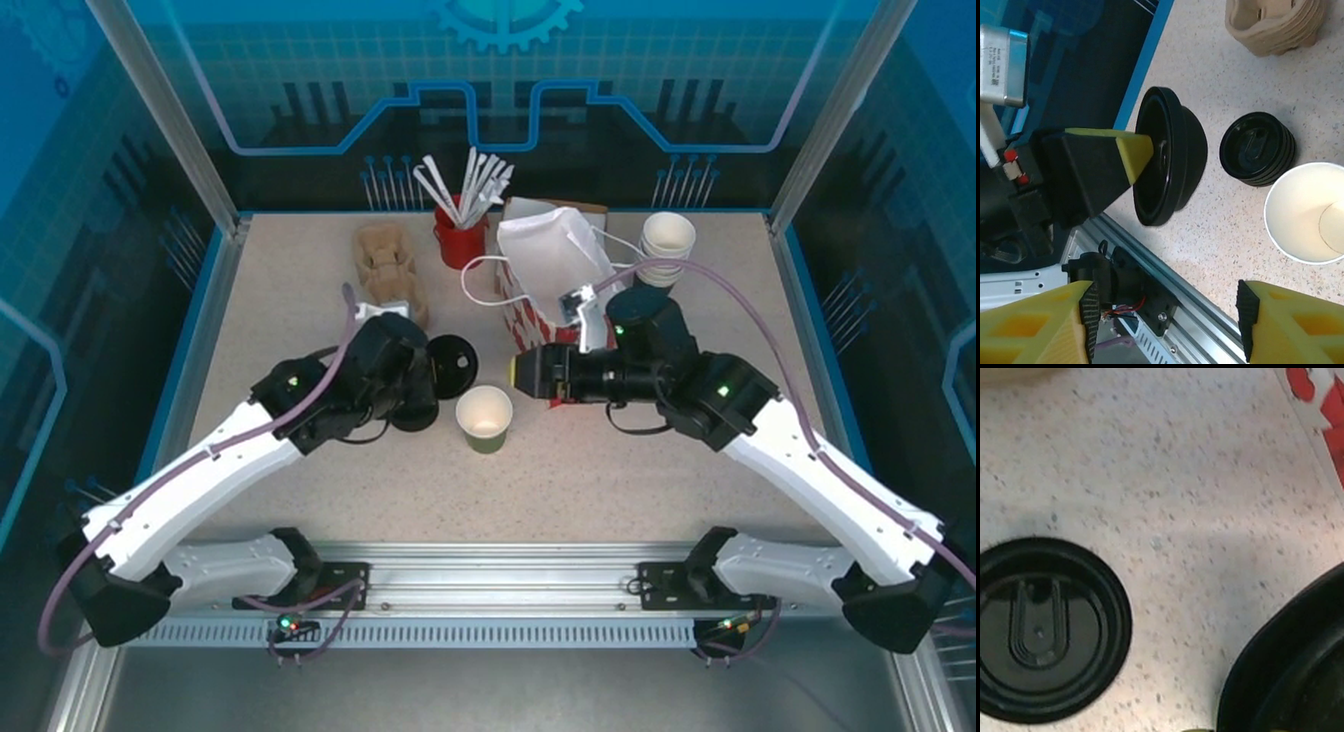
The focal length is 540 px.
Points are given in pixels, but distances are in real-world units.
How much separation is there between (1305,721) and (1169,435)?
0.955 feet

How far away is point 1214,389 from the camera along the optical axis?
0.379m

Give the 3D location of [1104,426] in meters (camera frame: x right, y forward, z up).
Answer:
(-0.036, 0.359, 0.079)

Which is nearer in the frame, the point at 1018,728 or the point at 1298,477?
the point at 1018,728

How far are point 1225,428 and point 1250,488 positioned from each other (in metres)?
0.046

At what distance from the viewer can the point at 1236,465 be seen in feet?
1.202

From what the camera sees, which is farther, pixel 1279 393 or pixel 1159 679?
pixel 1279 393

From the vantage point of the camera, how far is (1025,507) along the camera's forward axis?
33.7cm

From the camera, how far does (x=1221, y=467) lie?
1.194 ft

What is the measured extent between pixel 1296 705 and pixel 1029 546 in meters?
0.208

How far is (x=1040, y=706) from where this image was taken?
25.8 cm

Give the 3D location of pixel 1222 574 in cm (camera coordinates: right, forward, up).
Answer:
(3.9, 34.5, -1.6)

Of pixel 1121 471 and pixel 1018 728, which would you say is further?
pixel 1121 471

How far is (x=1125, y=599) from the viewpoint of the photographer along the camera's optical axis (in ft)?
0.899

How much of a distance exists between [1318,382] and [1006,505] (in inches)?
8.23

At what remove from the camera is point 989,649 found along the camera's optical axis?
10.77 inches

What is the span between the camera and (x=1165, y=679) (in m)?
0.322

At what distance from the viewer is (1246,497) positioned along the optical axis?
14.22 inches

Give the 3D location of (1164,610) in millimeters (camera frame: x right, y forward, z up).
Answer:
(2, 333, -37)

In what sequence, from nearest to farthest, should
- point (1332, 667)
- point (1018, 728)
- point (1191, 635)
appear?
point (1332, 667) → point (1018, 728) → point (1191, 635)

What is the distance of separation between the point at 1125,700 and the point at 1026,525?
119mm

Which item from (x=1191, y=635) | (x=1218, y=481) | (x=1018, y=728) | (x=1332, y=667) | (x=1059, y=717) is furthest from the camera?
(x=1218, y=481)

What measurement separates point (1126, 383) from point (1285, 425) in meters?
0.113
